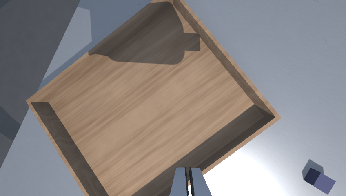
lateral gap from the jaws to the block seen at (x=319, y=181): Right by 7.6 inches.
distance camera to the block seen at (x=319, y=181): 9.6 inches.
